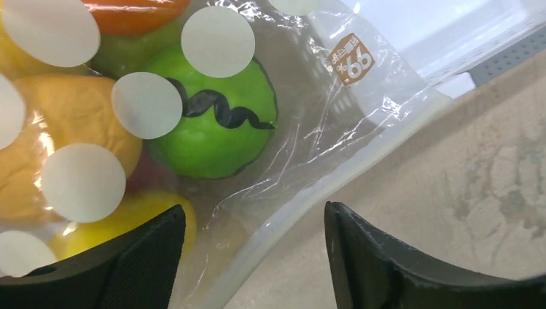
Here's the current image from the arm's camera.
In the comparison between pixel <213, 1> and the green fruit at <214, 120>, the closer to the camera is pixel <213, 1>.
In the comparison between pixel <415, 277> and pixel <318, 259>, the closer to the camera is pixel <415, 277>.
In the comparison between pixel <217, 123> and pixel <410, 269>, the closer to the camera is pixel <410, 269>.
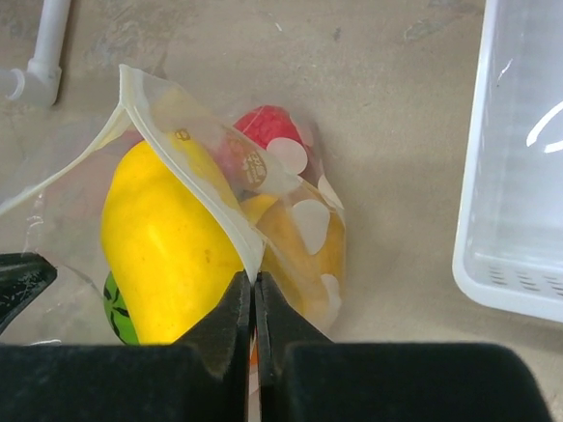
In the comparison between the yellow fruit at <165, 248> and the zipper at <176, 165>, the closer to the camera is the zipper.
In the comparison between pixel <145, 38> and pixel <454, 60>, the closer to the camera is pixel <454, 60>.
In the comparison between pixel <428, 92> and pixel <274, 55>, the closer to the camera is pixel <428, 92>.
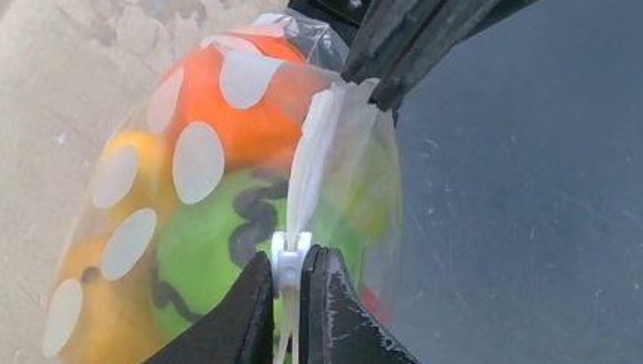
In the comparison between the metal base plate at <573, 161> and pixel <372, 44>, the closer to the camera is pixel <372, 44>.
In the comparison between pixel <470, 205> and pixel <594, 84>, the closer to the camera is pixel <470, 205>.
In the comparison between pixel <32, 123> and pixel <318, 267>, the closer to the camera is pixel <318, 267>.
